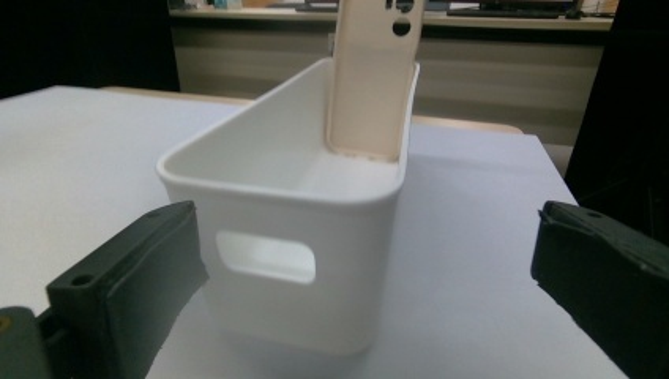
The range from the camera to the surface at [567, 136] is 146 centimeters.
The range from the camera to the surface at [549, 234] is 8 centimeters.
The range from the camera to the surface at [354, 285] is 13 centimeters.
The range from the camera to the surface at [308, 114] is 31 centimeters.
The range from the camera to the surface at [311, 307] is 14 centimeters.
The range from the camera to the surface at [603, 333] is 7 centimeters.
